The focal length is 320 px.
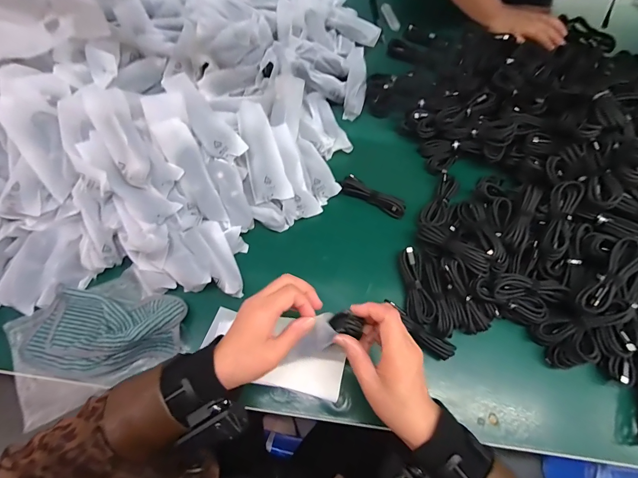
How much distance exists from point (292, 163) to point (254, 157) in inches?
2.37

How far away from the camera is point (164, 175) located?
460 millimetres

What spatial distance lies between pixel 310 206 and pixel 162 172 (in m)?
0.22

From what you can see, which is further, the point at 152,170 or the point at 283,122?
the point at 283,122

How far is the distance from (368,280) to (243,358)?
271mm

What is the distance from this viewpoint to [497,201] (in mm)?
490

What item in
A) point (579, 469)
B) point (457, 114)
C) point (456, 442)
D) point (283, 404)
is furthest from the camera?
point (579, 469)

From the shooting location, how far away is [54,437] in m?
0.29

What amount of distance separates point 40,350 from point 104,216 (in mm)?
192

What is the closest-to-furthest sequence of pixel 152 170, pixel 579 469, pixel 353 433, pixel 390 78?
pixel 152 170
pixel 353 433
pixel 390 78
pixel 579 469

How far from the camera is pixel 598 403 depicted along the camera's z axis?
434 millimetres

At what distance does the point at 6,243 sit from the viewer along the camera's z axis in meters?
0.46

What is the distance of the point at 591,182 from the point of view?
448 millimetres

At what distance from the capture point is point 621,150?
424 millimetres

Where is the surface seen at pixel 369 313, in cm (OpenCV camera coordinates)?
(4.9, 7.3, 31.5)

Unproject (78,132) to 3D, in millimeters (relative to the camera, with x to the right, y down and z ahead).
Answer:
(-328, -144, 440)

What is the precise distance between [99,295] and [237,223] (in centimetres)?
21.1

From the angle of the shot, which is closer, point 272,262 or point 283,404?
point 283,404

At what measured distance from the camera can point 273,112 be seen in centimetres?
53.9

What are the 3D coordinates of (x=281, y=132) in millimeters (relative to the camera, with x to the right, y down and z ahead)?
(-61, -173, 526)

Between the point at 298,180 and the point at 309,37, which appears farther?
the point at 309,37

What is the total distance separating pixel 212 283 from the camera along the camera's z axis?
46.1cm

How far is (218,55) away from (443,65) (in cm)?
43.4
